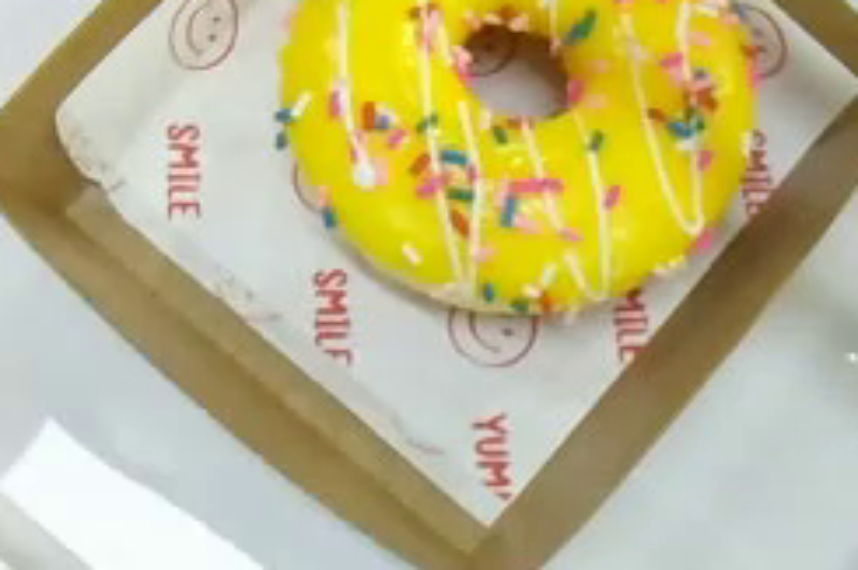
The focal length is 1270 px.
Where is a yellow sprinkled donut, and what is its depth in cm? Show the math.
Pixel: (499, 215)
Edges: (291, 39), (743, 152)
Apparent size = sqrt((743 - 291)^2 + (152 - 39)^2) = 466 px
True size ≈ 8.9 cm
Depth = focal length * true size / apparent size = 1270 * 8.9 / 466 = 24.3 cm
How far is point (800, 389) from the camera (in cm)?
26.0
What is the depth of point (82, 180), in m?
0.238
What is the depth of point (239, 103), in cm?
24.5
